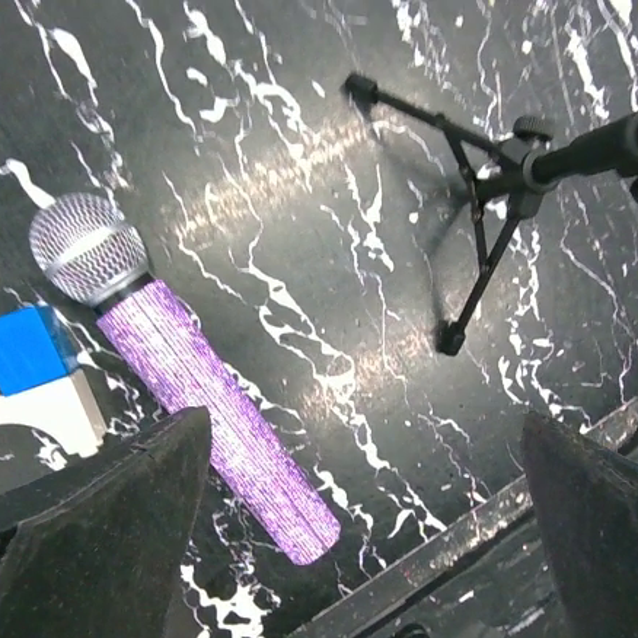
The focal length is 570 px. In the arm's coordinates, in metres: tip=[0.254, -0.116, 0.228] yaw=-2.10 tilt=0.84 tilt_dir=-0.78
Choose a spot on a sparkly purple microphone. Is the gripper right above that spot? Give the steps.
Sparkly purple microphone: pixel (86, 248)
Going straight down, the gripper lands at: (276, 361)
Error right in the image ≈ -0.098 m
Error up in the image ≈ 0.060 m
Image right, in the arm's axes = (cos(yaw), sin(yaw)) = (cos(-2.10), sin(-2.10)) = (-0.505, -0.863)
Image up, in the arm's axes = (-sin(yaw), cos(yaw)) = (0.863, -0.505)
Move = error right × image right + error up × image up = -0.098 × (-0.505, -0.863) + 0.060 × (0.863, -0.505) = (0.101, 0.054) m
Goal = tip + move = (0.254, -0.116) + (0.101, 0.054) = (0.355, -0.062) m
Distance to move = √(0.101² + 0.054²) = 0.115 m
Lined up (within 0.02 m)? 0.115 ≥ 0.02, so no
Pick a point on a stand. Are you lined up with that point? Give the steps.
Stand: pixel (631, 146)
Going straight down, the gripper lands at: (276, 361)
Error right in the image ≈ 0.112 m
Error up in the image ≈ 0.091 m
Image right, in the arm's axes = (cos(yaw), sin(yaw)) = (cos(-2.10), sin(-2.10)) = (-0.505, -0.863)
Image up, in the arm's axes = (-sin(yaw), cos(yaw)) = (0.863, -0.505)
Move = error right × image right + error up × image up = 0.112 × (-0.505, -0.863) + 0.091 × (0.863, -0.505) = (0.022, -0.143) m
Goal = tip + move = (0.254, -0.116) + (0.022, -0.143) = (0.276, -0.259) m
Distance to move = √(0.022² + (-0.143)²) = 0.145 m
Lined up (within 0.02 m)? 0.145 ≥ 0.02, so no
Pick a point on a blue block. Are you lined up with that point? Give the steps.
Blue block: pixel (28, 353)
Going straight down, the gripper lands at: (276, 361)
Error right in the image ≈ -0.128 m
Error up in the image ≈ 0.009 m
Image right, in the arm's axes = (cos(yaw), sin(yaw)) = (cos(-2.10), sin(-2.10)) = (-0.505, -0.863)
Image up, in the arm's axes = (-sin(yaw), cos(yaw)) = (0.863, -0.505)
Move = error right × image right + error up × image up = -0.128 × (-0.505, -0.863) + 0.009 × (0.863, -0.505) = (0.072, 0.106) m
Goal = tip + move = (0.254, -0.116) + (0.072, 0.106) = (0.326, -0.010) m
Distance to move = √(0.072² + 0.106²) = 0.128 m
Lined up (within 0.02 m)? 0.128 ≥ 0.02, so no
